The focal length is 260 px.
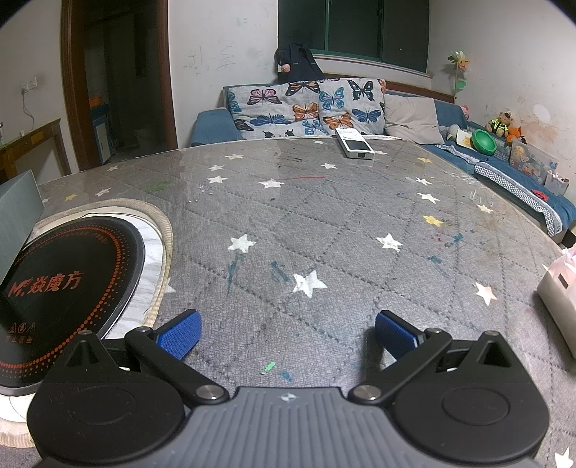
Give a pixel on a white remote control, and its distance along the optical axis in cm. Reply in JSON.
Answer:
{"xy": [354, 143], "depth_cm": 41.5}

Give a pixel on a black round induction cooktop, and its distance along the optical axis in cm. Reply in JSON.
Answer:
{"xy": [61, 284], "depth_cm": 17.3}

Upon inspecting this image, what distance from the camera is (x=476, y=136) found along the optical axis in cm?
180.1

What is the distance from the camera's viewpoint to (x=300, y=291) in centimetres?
17.2

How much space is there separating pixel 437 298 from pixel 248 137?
5.085ft

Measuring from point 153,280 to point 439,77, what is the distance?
3579mm

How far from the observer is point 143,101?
307.9 cm

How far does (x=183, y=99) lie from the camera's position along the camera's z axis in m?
1.612

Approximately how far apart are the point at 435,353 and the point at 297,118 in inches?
69.90

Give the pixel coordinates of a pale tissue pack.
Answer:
[559,291]

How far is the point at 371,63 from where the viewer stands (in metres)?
2.259

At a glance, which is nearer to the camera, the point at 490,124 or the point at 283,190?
the point at 283,190

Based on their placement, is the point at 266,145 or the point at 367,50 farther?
the point at 367,50

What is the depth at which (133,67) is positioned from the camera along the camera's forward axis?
9.197ft

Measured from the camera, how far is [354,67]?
2.236 meters

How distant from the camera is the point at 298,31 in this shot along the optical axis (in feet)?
6.719

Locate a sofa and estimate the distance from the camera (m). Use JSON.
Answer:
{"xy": [447, 113], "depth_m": 1.989}

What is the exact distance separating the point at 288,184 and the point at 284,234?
0.338 ft

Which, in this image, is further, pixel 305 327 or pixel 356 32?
pixel 356 32

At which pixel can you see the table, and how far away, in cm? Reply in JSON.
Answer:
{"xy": [324, 223], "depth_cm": 23.9}

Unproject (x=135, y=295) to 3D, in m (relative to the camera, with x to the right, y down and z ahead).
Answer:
(-0.110, 0.037, 0.170)

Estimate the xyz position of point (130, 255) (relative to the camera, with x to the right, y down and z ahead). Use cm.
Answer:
(-13.7, 0.9, 20.6)
